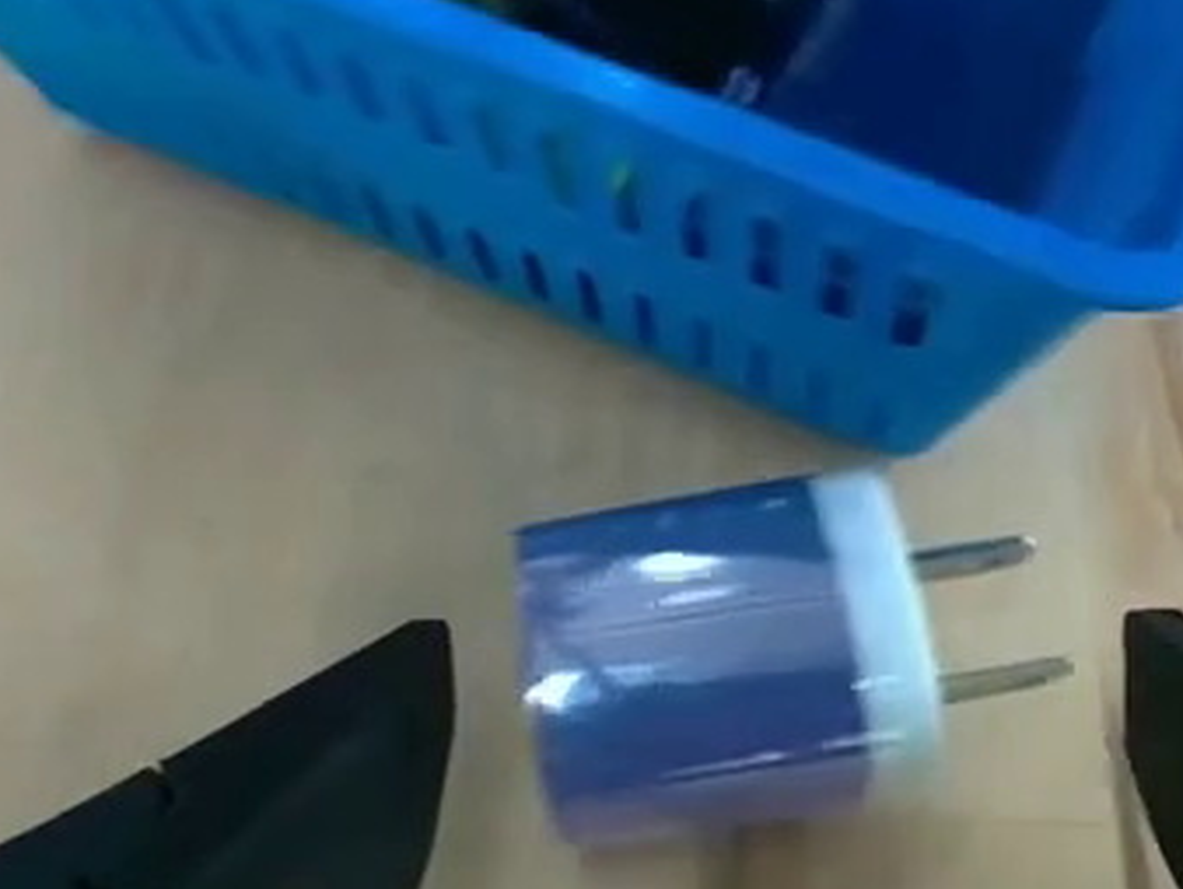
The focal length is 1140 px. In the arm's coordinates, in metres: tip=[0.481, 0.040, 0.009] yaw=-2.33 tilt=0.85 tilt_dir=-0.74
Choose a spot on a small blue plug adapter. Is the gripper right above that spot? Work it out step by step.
Small blue plug adapter: pixel (719, 666)
Where the gripper would land: (815, 676)
Offset right in the image ≈ -0.010 m
Offset up in the image ≈ -0.003 m
Image right, in the arm's axes = (cos(yaw), sin(yaw)) = (cos(-2.33), sin(-2.33)) = (-0.688, -0.725)
Image up, in the arm's axes = (-sin(yaw), cos(yaw)) = (0.725, -0.688)
Move = offset right × image right + offset up × image up = -0.010 × (-0.688, -0.725) + (-0.003) × (0.725, -0.688) = (0.005, 0.009) m
Goal = tip + move = (0.481, 0.040) + (0.005, 0.009) = (0.486, 0.049) m
Distance to move = √(0.005² + 0.009²) = 0.010 m
Lined up (within 0.02 m)? 0.010 < 0.02, so yes
